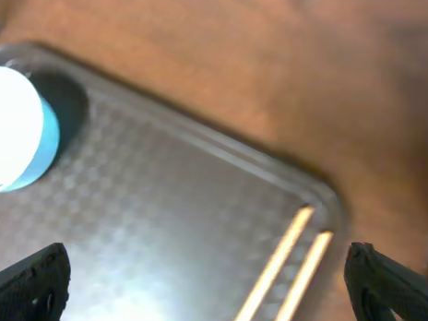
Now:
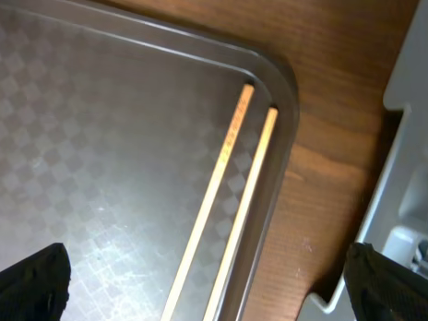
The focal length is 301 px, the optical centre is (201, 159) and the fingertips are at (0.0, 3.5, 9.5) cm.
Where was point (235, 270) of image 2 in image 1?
out of view
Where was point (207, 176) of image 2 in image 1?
[255, 278]
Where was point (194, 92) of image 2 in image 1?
[257, 203]
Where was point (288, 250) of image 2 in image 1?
out of view
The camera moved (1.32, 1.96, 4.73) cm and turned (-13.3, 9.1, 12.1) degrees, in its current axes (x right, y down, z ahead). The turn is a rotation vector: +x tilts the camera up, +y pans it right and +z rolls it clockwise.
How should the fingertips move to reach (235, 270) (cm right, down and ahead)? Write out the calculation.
Same point in image 1: out of view, so can't triangulate
Depth by eye ≈ 23.4 cm
Right of the camera = (x - centre x) * depth / focal length = (235 - 201) * 23.4 / 301 = 2.6 cm
Down from the camera = (y - centre y) * depth / focal length = (270 - 159) * 23.4 / 301 = 8.6 cm
From the fingertips = (right, down, depth) - fingertips = (2.6, 8.6, 23.4) - (0.0, 3.5, 9.5) = (2.6, 5.1, 13.9) cm
Between the fingers? no
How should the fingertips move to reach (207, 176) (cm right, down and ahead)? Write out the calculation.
Same point in image 1: (255, 278)
Lens distortion: small
Without the rotation = (255, 278) rotated by (13.3, -9.1, -12.1) degrees = (220, 194)
Shift in y = 194 - 176 = 18 px
Pixels from centre = 194 - 159 = 35 px
Depth = (focal length * move down - pixels from centre * move ahead) / shift = (301 * 1.96 - 35 * 4.73) / 18 = (589.96 - 165.55) / 18 = 424.41 / 18 = 23.6 cm
Right of the camera = (x - centre x) * depth / focal length = (207 - 201) * 23.6 / 301 = 0.5 cm
Down from the camera = (y - centre y) * depth / focal length = (176 - 159) * 23.6 / 301 = 1.3 cm
From the fingertips = (right, down, depth) - fingertips = (0.5, 1.3, 23.6) - (0.0, 3.5, 9.5) = (0.5, -2.2, 14.1) cm
Between the fingers? no
